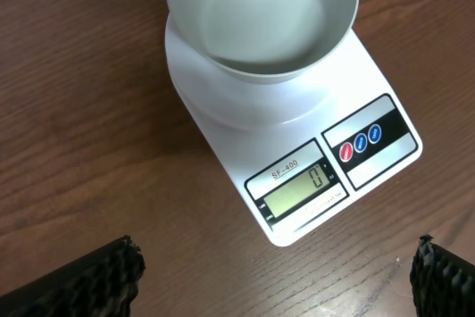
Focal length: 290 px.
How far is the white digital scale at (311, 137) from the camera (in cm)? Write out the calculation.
True size ≈ 15.0 cm
Edge pixels: (210, 143), (364, 48)
Apparent size = √((364 - 210)² + (143 - 48)²) = 181 px
Depth = focal length × true size / apparent size = 290 × 15.0 / 181 = 24.0 cm
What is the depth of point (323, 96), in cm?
23.1
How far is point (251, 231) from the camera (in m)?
0.24
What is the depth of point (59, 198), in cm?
23.3
